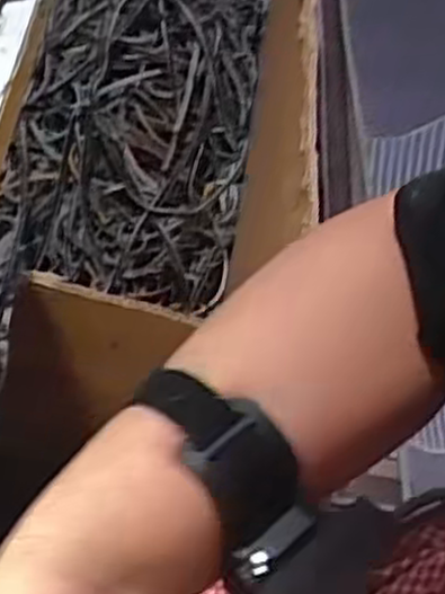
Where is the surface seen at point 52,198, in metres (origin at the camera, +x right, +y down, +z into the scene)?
(-0.192, -0.111, 0.982)

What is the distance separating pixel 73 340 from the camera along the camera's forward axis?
568mm

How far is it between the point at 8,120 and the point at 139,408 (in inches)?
10.10

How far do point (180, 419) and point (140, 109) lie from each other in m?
0.70

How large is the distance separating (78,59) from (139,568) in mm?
811

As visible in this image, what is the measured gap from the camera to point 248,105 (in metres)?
1.00

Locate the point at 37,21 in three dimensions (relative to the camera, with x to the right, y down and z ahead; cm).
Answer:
(-11.6, -17.2, 54.5)

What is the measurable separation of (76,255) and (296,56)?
33.5 cm

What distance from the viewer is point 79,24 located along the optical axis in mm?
1019

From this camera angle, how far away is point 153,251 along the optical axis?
94.8 cm

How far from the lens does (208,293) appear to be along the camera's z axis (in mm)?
983

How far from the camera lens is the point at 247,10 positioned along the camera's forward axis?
108.0 cm

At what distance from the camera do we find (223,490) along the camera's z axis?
301 millimetres

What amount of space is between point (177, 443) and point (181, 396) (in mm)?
18

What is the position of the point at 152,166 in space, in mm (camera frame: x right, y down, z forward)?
(-77, -142, 956)

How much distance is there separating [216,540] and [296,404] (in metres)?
0.06

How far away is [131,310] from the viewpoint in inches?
21.11

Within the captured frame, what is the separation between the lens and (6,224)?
1.00 meters
